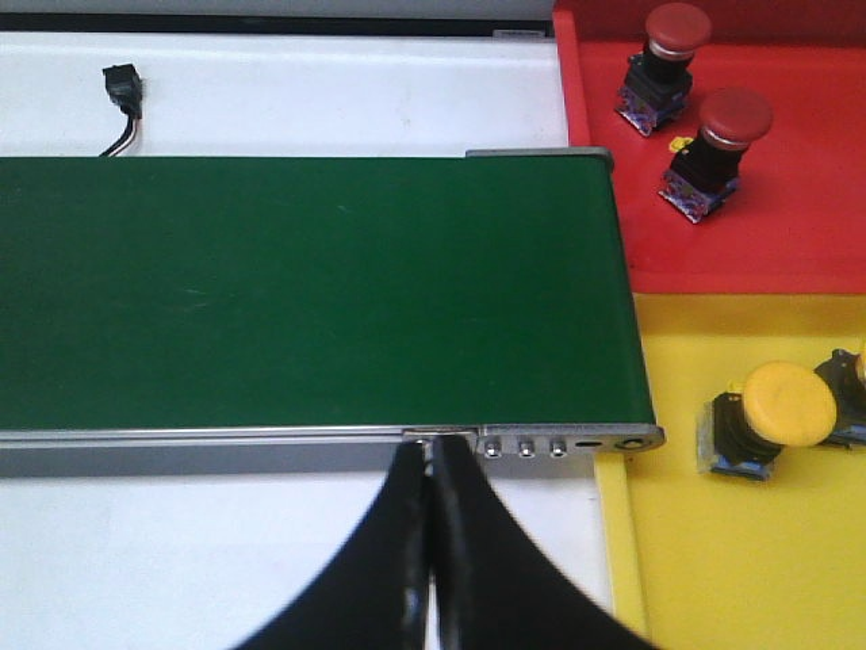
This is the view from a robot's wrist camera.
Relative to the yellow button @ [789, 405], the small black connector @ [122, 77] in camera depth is farther.
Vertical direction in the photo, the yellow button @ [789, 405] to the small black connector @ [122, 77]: up.
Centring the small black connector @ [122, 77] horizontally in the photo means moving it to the right.
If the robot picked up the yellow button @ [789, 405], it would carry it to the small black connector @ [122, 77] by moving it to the left in the frame.
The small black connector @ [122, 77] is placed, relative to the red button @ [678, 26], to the left in this shot.
